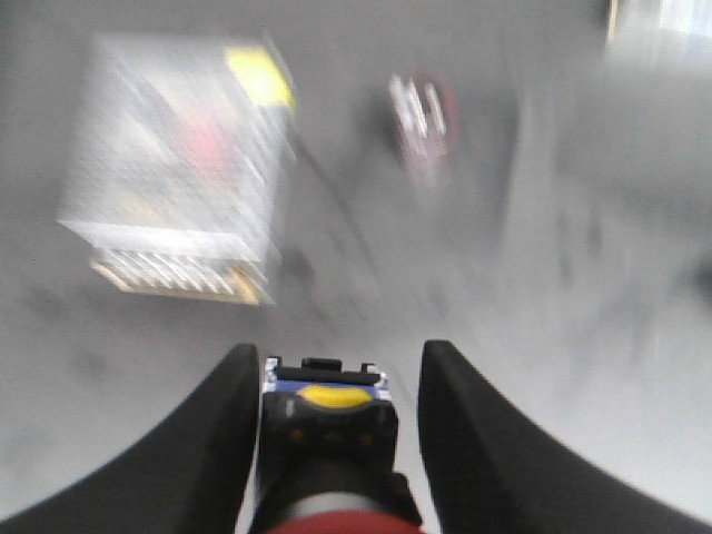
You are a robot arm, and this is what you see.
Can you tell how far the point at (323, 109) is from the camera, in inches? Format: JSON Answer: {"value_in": 14.5}
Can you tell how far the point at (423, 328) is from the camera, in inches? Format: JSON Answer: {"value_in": 12.5}
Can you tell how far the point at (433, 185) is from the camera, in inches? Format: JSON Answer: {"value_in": 13.5}
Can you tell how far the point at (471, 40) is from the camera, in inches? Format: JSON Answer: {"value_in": 14.7}
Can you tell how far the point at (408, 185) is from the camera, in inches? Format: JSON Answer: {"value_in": 13.6}
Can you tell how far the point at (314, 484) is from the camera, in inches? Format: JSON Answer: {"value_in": 3.5}
